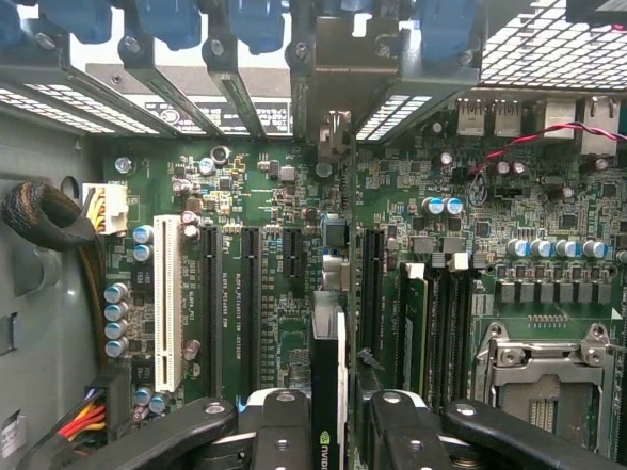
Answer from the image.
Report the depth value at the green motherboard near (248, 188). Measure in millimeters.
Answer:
The green motherboard near (248, 188) lies at roughly 212 millimeters from the camera.
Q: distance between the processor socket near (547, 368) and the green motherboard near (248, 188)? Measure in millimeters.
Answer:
The actual distance between the processor socket near (547, 368) and the green motherboard near (248, 188) is close to 182 millimeters.
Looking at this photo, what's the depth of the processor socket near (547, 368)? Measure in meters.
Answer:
In this image, the depth of the processor socket near (547, 368) is roughly 0.219 meters.
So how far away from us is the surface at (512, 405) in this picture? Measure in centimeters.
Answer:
The surface at (512, 405) sits 22.2 centimeters from the camera.
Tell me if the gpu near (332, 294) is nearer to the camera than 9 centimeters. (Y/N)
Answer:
N
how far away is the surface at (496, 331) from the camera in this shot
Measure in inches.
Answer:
The surface at (496, 331) lies at roughly 8.7 inches from the camera.
